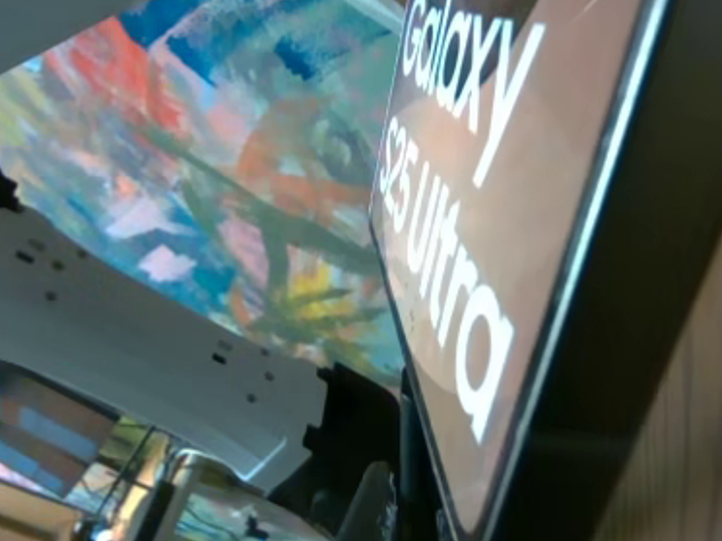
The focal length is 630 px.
What's the depth to the point at (x=35, y=507)?
a. 1173 cm
b. 185 cm
c. 343 cm
d. 634 cm
c. 343 cm
the point at (x=20, y=150) or the point at (x=111, y=433) nearer to camera
a. the point at (x=20, y=150)
b. the point at (x=111, y=433)
a. the point at (x=20, y=150)
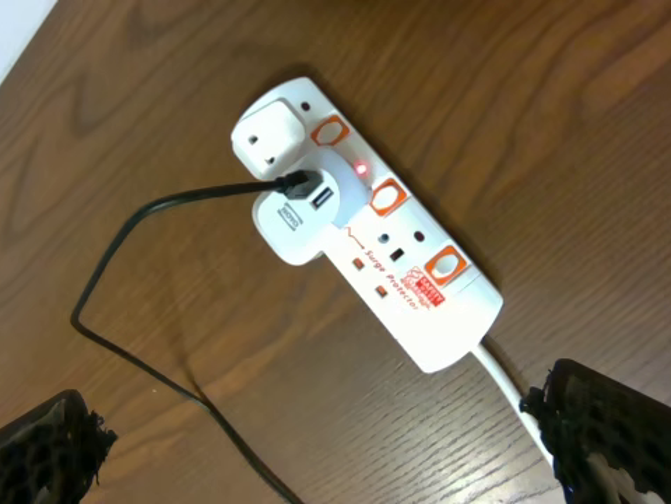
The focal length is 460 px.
What's the depth to the point at (x=70, y=405)?
a. 6 cm
b. 20 cm
c. 13 cm
d. 8 cm
d. 8 cm
the point at (x=621, y=171) or the point at (x=130, y=30) nearer to camera
a. the point at (x=621, y=171)
b. the point at (x=130, y=30)
a. the point at (x=621, y=171)
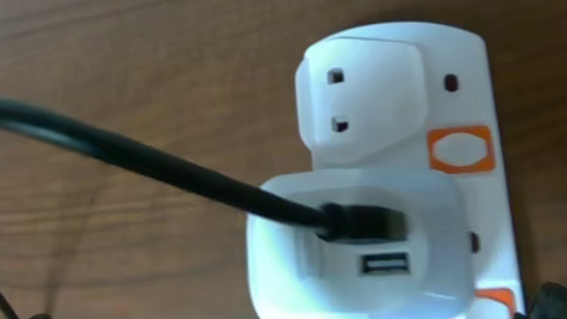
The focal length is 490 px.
What's the depth to the point at (x=118, y=111)?
a. 26 cm
b. 18 cm
a. 26 cm
the point at (x=270, y=108) or the point at (x=45, y=71) nearer to camera
a. the point at (x=45, y=71)
b. the point at (x=270, y=108)
b. the point at (x=270, y=108)
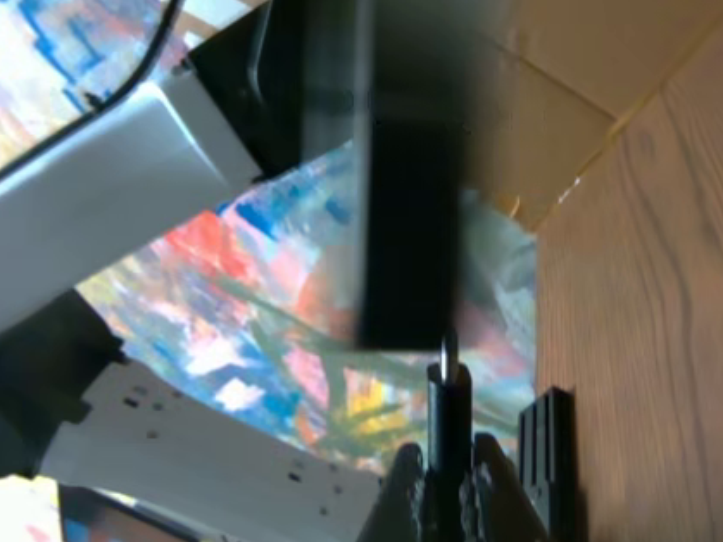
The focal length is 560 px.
What's the depth to the point at (x=116, y=275)?
a. 121 cm
b. 187 cm
c. 287 cm
a. 121 cm
the point at (x=577, y=40) or the point at (x=126, y=273) nearer to camera
a. the point at (x=126, y=273)
b. the point at (x=577, y=40)
b. the point at (x=577, y=40)
